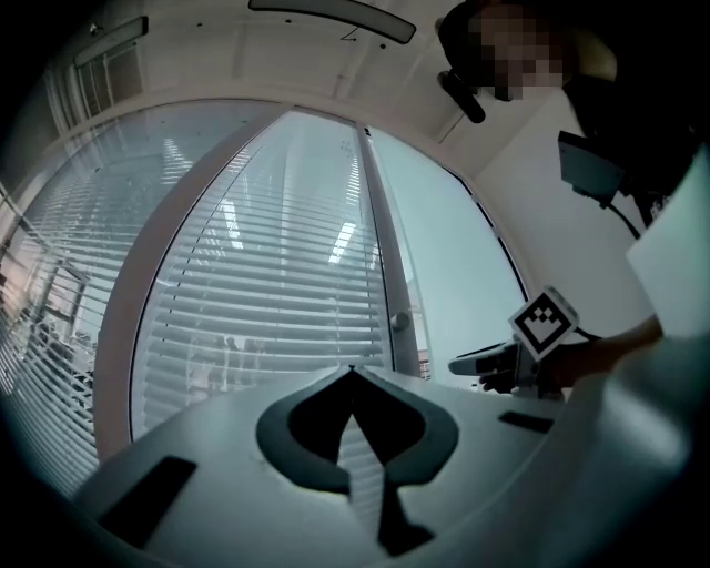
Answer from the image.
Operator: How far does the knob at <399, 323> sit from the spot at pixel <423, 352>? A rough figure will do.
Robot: 10 centimetres
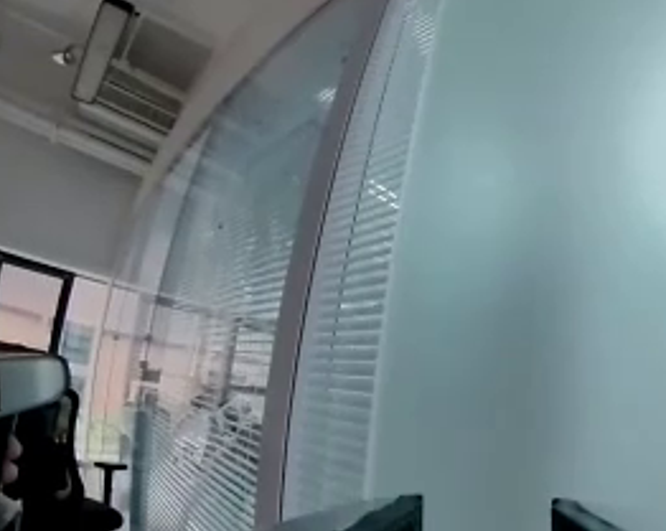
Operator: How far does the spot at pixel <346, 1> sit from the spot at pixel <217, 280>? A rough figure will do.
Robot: 93 centimetres
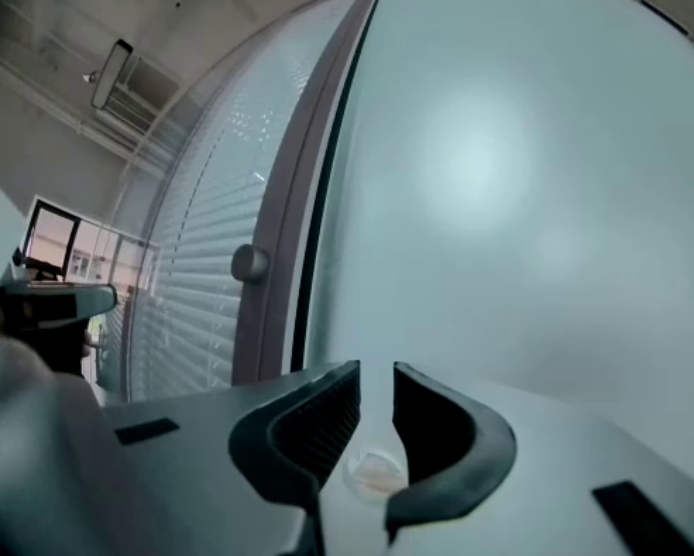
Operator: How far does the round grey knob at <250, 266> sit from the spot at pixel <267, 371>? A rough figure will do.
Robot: 8 centimetres
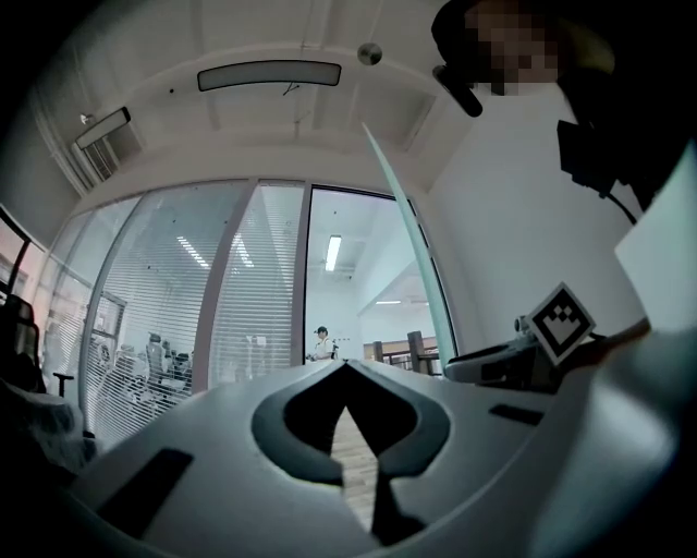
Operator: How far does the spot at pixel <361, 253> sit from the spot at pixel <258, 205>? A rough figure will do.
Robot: 348 centimetres
